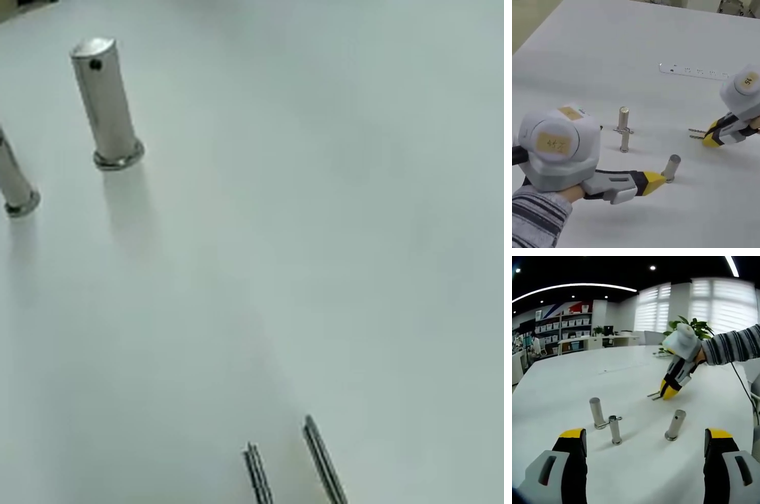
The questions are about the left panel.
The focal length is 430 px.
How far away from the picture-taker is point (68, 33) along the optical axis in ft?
1.083

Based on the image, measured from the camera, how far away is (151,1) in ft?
1.212

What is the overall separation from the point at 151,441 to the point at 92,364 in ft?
0.119

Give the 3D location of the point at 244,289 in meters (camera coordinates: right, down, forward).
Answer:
(-0.003, 0.014, 0.162)

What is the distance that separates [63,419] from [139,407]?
2.8 centimetres

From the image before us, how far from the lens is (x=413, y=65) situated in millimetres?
292

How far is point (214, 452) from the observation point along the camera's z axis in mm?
124

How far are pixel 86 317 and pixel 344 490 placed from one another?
11.1 centimetres

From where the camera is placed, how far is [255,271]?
16.8 centimetres

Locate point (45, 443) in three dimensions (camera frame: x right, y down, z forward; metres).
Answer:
(-0.071, 0.062, 0.123)

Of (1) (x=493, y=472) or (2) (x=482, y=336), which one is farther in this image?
(2) (x=482, y=336)

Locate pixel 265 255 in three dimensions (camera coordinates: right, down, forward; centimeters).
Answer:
(0.5, 0.1, 17.3)

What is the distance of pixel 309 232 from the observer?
18.1cm

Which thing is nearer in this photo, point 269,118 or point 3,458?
point 3,458

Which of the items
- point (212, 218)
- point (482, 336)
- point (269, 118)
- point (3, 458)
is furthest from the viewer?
point (269, 118)

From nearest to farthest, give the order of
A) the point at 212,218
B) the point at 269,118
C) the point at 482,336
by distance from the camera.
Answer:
the point at 482,336, the point at 212,218, the point at 269,118

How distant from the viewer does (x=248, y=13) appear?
341 mm

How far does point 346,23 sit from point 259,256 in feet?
0.908

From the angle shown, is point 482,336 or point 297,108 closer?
point 482,336

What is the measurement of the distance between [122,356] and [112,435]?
0.095ft

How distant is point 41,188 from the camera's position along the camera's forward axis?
0.199 m

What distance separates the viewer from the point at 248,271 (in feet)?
0.550

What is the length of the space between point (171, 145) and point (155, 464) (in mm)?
155
